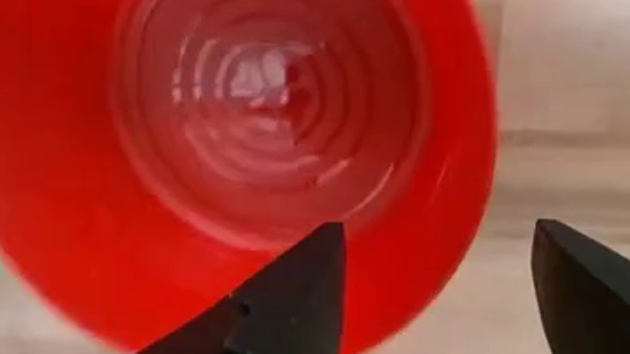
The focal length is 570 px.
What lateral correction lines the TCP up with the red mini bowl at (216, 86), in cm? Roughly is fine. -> 6 centimeters to the left.
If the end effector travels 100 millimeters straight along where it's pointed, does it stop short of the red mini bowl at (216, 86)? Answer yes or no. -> No.
